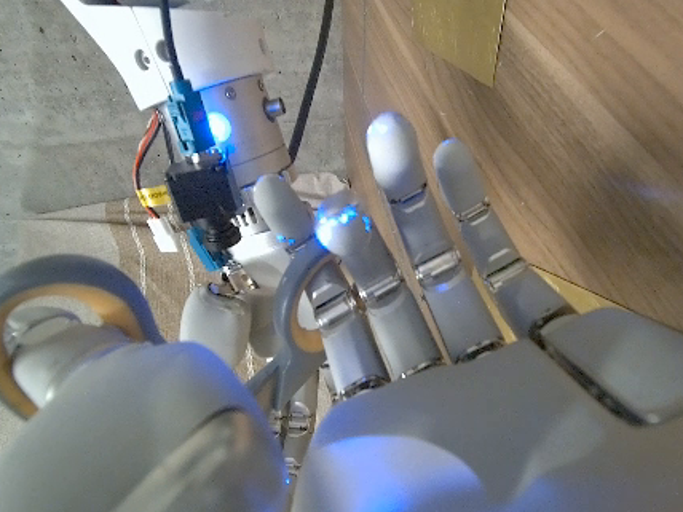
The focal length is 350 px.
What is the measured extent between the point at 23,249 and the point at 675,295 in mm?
1229

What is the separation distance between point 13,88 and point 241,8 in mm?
500

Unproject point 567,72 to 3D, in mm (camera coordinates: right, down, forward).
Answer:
(125, -93, 189)

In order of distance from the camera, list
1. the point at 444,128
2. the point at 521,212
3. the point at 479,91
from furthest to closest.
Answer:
1. the point at 444,128
2. the point at 479,91
3. the point at 521,212

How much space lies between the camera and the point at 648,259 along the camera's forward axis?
0.151 m

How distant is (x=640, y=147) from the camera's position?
150 millimetres

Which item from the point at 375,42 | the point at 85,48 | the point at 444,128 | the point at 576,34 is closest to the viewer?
the point at 576,34

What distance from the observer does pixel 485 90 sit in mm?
273

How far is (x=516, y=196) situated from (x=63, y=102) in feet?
3.252

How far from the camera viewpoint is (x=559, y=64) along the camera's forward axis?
194 mm

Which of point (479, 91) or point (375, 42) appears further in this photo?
point (375, 42)

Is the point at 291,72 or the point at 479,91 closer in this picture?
the point at 479,91

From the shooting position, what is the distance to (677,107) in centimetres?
13.3

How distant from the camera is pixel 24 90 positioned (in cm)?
83.6

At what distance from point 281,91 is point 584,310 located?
2.858ft

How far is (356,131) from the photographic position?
826mm

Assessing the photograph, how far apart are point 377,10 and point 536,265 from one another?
0.452 metres

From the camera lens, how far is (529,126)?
226 millimetres

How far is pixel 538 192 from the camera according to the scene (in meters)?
0.224

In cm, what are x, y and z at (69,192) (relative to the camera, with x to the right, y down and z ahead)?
(-70.9, -15.1, 102.4)

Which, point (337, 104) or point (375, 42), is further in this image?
point (337, 104)

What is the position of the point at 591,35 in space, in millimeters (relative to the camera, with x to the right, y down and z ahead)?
(125, -101, 171)

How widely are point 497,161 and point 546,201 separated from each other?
2.45 inches
